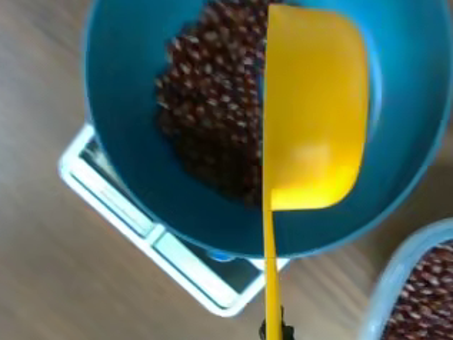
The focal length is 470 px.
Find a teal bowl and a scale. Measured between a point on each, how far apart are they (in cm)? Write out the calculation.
Teal bowl: pixel (142, 12), depth ≈ 23.2 cm
Scale: pixel (222, 280), depth ≈ 31.2 cm
Gap across the image ≈ 14.5 cm
Depth gap = 31.2 - 23.2 = 8.0 cm
Straight-line distance = sqrt(gap across the image^2 + depth gap^2) = sqrt(14.5^2 + 8.0^2) = 16.6 cm
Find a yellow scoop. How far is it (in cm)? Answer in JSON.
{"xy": [316, 73], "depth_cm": 12.4}
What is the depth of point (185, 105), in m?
0.264
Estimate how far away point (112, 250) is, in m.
0.329
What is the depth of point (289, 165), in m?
0.128
